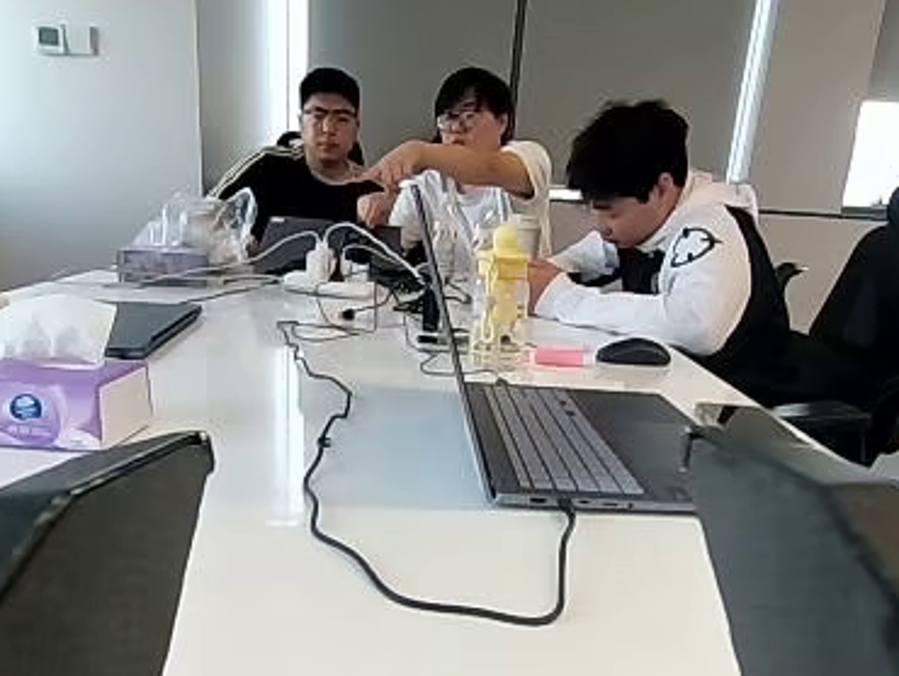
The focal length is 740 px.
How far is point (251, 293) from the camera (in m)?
1.301
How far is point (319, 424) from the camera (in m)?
0.680
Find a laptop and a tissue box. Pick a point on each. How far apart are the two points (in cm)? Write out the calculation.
Laptop: pixel (601, 451), depth ≈ 63.4 cm
Tissue box: pixel (13, 402), depth ≈ 59.3 cm
Gap across the image ≈ 48.2 cm
Depth gap = 63.4 - 59.3 = 4.1 cm
Straight-line distance = sqrt(gap across the image^2 + depth gap^2) = sqrt(48.2^2 + 4.1^2) = 48.4 cm
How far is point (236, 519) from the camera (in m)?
0.493
